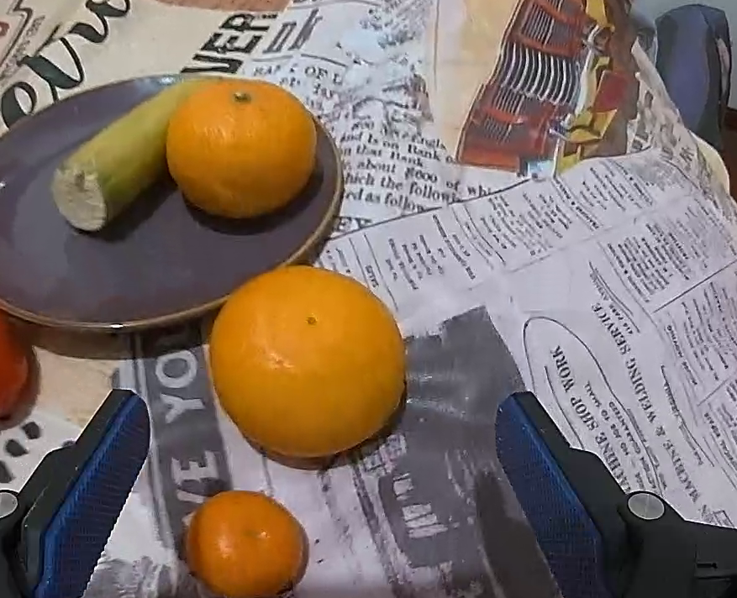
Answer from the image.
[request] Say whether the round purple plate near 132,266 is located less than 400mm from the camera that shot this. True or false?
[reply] True.
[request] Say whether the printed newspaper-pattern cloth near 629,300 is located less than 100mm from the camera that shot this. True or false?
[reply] False.
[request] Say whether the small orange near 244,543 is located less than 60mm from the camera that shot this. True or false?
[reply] False.
